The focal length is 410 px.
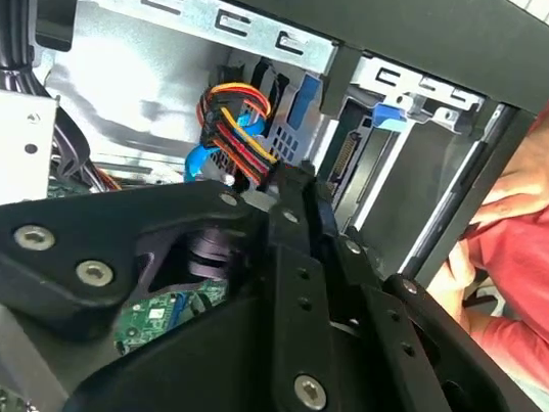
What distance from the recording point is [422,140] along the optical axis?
0.255m

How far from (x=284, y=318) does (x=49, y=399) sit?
0.131 feet

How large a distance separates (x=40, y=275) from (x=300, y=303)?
0.155 feet

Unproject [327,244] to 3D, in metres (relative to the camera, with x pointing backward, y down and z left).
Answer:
(-0.125, 0.012, -0.016)

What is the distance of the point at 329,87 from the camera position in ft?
0.504

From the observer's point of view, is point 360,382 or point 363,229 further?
point 363,229

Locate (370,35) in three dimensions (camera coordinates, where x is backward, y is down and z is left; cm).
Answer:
(-14.6, -6.1, -3.4)

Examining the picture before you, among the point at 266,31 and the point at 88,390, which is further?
the point at 266,31

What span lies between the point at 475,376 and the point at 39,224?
99mm

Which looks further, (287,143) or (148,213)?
(287,143)

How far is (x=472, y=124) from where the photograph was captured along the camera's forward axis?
0.202 meters

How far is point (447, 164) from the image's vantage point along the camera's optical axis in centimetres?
22.9

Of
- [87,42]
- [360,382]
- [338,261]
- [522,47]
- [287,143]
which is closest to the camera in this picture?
[360,382]

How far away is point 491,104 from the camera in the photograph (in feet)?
0.653

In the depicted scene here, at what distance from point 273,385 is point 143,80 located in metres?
0.270

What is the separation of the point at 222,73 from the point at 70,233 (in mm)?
227

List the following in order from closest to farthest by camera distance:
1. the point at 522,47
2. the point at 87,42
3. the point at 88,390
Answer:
the point at 88,390
the point at 522,47
the point at 87,42

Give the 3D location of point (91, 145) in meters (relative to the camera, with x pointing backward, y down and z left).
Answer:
(-0.295, -0.044, 0.134)

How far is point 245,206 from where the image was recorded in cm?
11.4

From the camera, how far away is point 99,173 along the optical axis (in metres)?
0.233

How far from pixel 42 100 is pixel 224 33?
5.9 centimetres

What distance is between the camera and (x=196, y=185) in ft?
0.361

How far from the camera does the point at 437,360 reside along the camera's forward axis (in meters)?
0.101
